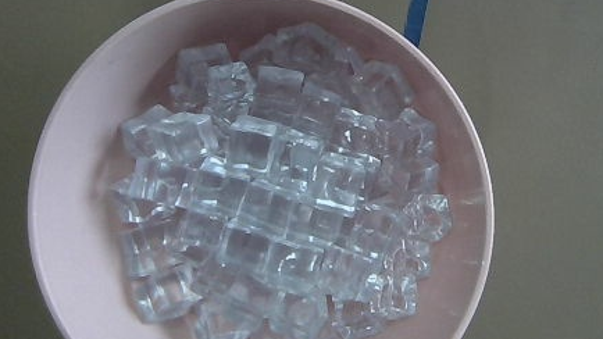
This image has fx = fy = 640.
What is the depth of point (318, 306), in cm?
32.6
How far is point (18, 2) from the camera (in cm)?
37.0
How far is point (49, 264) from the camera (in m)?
0.283
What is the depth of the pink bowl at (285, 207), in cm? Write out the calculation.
True span ~ 20.2 cm
Edge pixels: (28, 207), (492, 207)
Span in pixels = 492 - 28 = 464 px
Depth = focal length * true span / span in pixels = 640 * 20.2 / 464 = 27.9 cm
